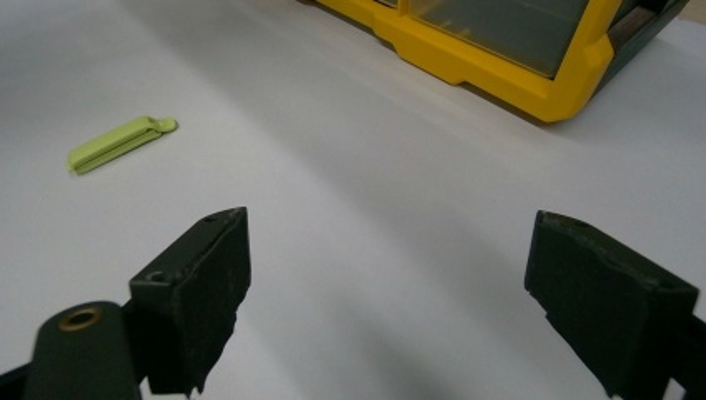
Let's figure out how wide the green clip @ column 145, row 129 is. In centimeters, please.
1.6 cm
